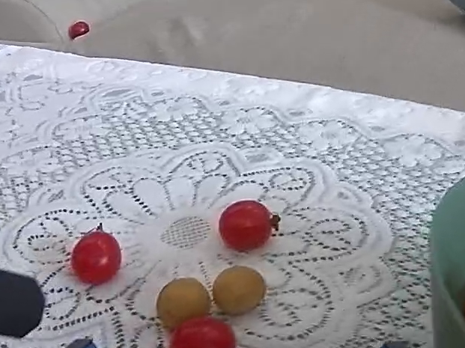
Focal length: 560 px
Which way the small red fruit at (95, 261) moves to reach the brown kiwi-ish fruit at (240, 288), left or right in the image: right.
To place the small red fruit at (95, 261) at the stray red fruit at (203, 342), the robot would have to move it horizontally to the right in the image.
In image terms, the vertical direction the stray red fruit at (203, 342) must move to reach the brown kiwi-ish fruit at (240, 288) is up.
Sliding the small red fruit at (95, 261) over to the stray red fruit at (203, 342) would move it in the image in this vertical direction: down.
